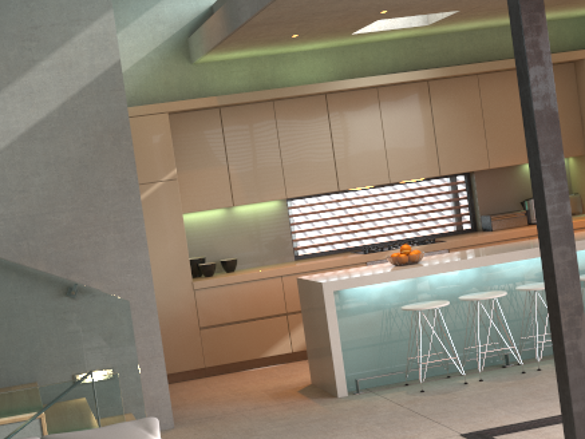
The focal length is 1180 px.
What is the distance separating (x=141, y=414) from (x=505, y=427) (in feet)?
7.47

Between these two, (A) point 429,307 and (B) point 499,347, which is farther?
(B) point 499,347

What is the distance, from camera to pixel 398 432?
25.1 feet

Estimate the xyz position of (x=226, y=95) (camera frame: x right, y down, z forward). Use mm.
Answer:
(-610, -1146, 10962)

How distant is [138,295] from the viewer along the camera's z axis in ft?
28.6

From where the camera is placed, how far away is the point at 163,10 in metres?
11.4

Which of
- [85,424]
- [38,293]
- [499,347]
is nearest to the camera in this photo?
[85,424]

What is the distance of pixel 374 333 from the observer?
935 cm

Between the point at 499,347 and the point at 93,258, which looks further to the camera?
the point at 499,347

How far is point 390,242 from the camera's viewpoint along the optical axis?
12.1 meters

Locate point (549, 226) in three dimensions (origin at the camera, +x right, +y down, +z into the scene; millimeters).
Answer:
(1171, 34, 5445)

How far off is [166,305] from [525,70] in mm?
6008

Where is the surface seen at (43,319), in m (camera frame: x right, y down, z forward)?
(-1.54, 0.62, 7.26)

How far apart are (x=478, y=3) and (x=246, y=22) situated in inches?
84.8

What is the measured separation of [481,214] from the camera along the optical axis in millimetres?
12239

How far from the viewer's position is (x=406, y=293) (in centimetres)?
941

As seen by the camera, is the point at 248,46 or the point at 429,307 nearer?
the point at 429,307

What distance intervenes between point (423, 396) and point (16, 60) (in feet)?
12.6

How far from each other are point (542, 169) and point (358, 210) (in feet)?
21.8

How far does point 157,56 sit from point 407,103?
2479mm

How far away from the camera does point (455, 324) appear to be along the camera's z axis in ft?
31.2

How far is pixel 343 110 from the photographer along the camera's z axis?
11.5 metres

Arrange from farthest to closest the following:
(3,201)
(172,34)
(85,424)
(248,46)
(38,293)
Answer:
(172,34) → (248,46) → (3,201) → (38,293) → (85,424)
